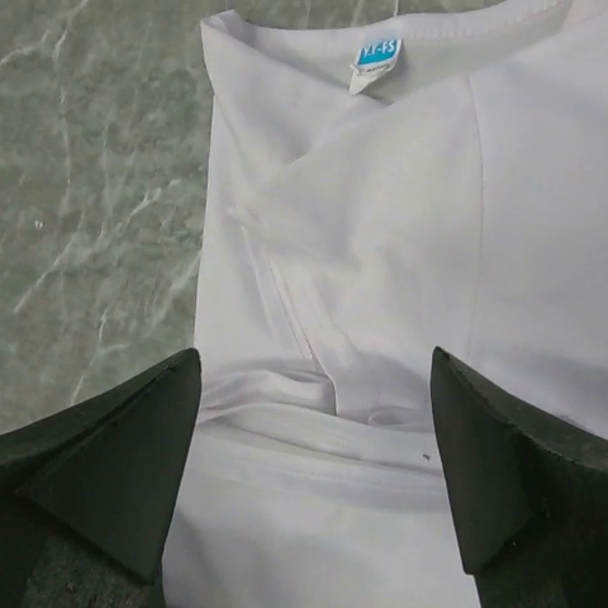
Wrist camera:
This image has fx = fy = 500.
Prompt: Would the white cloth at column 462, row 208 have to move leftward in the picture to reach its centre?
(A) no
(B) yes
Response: (B)

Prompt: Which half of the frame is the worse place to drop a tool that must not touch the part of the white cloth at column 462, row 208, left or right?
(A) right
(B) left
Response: (A)

